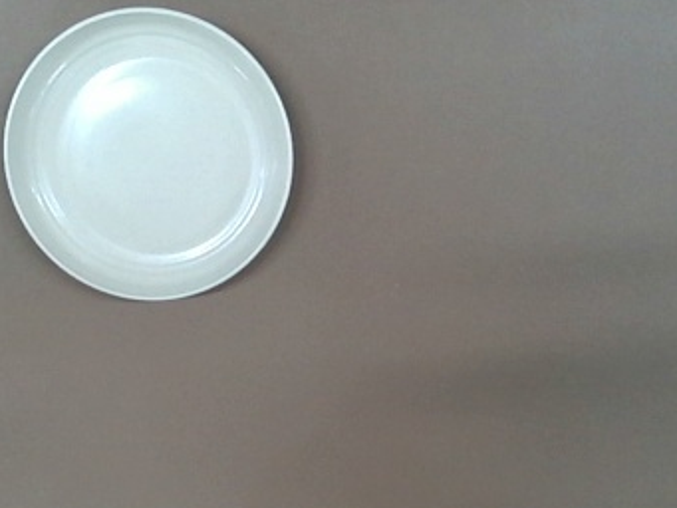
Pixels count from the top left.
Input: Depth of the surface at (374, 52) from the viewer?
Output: 21.7 inches
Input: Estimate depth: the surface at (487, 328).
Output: 23.5 inches
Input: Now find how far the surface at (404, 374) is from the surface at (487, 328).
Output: 2.8 inches
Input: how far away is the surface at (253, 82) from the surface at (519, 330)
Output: 10.7 inches
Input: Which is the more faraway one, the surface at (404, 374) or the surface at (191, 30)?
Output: the surface at (404, 374)
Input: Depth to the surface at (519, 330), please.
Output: 23.6 inches
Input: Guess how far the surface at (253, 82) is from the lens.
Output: 20.8 inches
